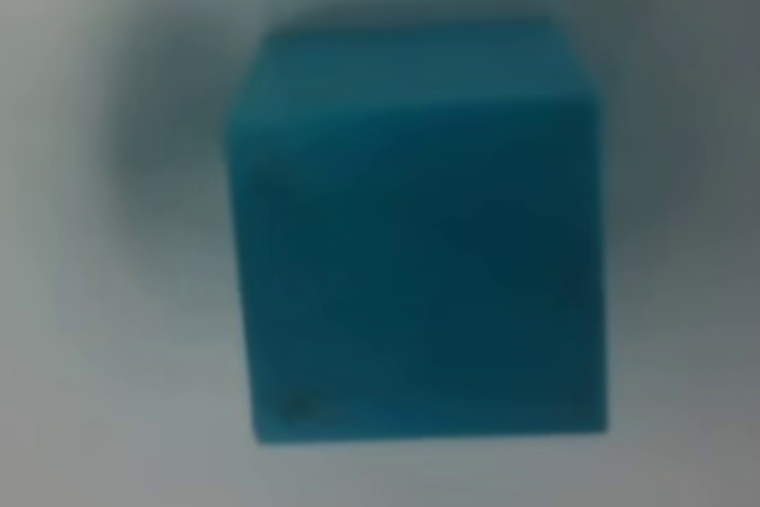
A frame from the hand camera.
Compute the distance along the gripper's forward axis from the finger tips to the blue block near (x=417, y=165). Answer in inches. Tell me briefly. 0.6 inches forward.
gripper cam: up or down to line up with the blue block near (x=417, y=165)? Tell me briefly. Looks like up.
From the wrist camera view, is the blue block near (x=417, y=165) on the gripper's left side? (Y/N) N.
